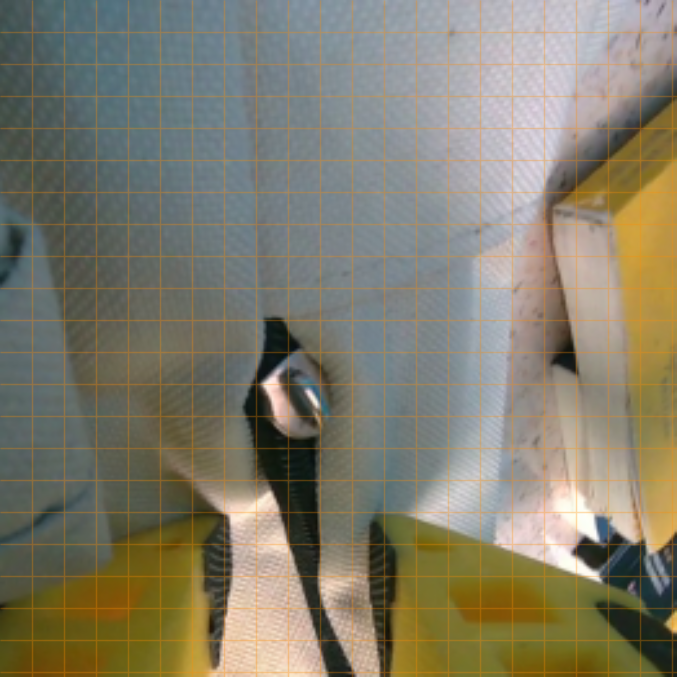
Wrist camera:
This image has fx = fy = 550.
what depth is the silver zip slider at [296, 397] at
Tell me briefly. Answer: Maybe 0.081 m.
